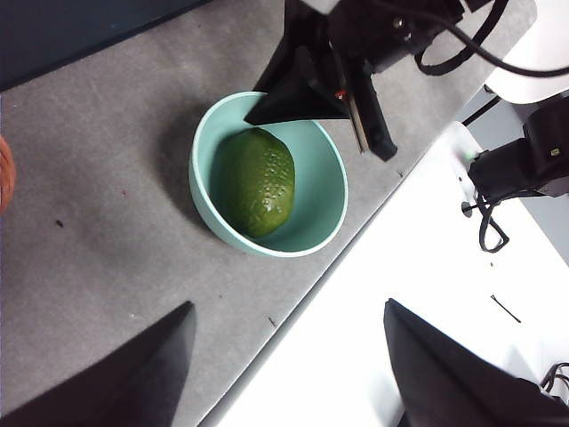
What left-right and up-down translation of the end effector aligns it with the wicker basket at (6, 162), leaving depth alone in inches? Answer in JSON. Count left and up as positive.
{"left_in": 5.3, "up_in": 1.1}

How much reach is still needed along the approach axis to get level with the wicker basket at (6, 162) in inches? Answer in JSON.
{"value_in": 3.3}

